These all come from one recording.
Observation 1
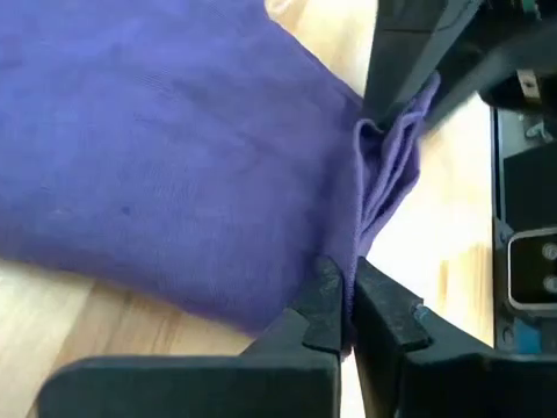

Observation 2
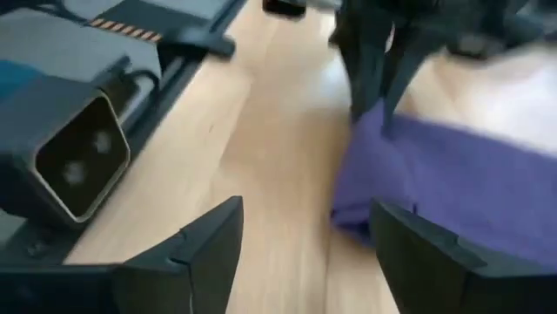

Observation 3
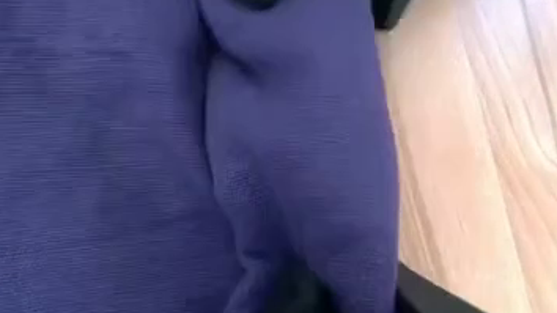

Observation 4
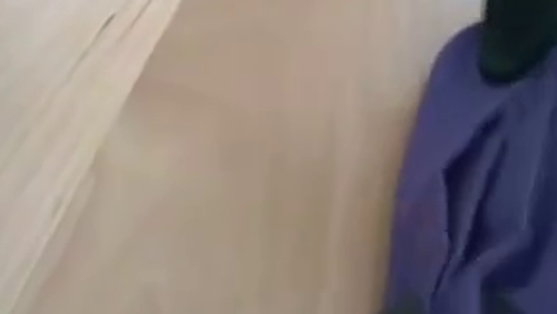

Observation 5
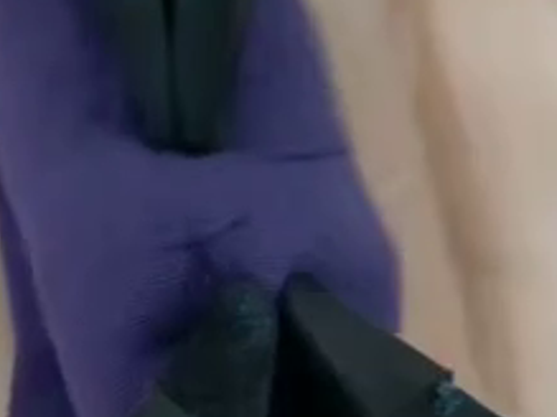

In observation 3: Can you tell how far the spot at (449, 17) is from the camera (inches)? 5.8 inches, roughly.
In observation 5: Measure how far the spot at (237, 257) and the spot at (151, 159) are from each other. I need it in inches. Best guess: 0.8 inches.
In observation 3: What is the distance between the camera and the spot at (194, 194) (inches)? The depth is 4.5 inches.
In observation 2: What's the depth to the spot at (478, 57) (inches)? 8.3 inches.
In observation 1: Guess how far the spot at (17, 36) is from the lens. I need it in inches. That's 4.1 inches.
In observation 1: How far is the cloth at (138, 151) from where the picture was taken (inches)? The camera is 4.5 inches from the cloth at (138, 151).
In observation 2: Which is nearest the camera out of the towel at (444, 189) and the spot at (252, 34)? Going with the towel at (444, 189).
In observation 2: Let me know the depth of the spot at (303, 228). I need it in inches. Its depth is about 5.7 inches.
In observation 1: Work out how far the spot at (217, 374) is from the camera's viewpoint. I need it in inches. Maybe 1.4 inches.
